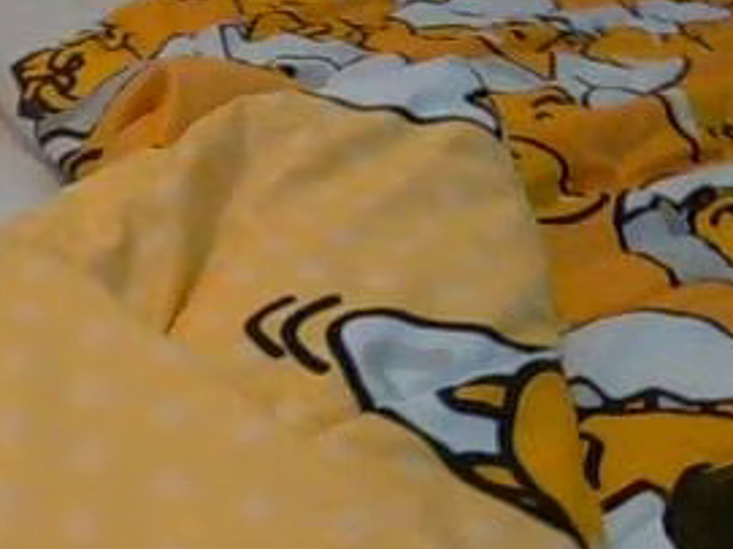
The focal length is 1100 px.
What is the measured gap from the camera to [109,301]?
1.156 ft

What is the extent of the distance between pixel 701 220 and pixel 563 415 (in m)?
0.28

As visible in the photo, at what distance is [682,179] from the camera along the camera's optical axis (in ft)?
2.13

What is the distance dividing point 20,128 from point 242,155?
267 mm

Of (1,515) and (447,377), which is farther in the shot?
(447,377)

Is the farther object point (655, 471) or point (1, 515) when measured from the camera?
point (655, 471)

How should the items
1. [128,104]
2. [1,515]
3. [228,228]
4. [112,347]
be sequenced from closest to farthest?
[1,515], [112,347], [228,228], [128,104]

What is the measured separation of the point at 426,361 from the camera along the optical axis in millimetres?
354

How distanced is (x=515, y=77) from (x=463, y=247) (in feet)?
1.41

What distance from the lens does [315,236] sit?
40.5 cm

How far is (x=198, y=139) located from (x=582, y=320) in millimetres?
173

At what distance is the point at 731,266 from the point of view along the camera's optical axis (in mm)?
551

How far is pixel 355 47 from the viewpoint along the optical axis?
0.86 m

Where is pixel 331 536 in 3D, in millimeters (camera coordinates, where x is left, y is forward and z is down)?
(9, 269, 65)

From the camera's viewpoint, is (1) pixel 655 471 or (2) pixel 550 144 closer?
(1) pixel 655 471

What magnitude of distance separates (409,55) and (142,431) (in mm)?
598

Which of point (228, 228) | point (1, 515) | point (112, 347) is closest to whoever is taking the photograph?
point (1, 515)

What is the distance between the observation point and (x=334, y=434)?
31.5 cm

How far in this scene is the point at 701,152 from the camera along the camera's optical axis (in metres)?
0.70

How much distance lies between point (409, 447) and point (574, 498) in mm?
50

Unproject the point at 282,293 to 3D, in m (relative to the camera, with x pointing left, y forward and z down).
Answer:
(0.029, 0.375, 0.007)

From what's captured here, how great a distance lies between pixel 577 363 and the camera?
1.381 feet

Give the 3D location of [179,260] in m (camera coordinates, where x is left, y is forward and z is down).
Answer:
(0.066, 0.386, -0.004)
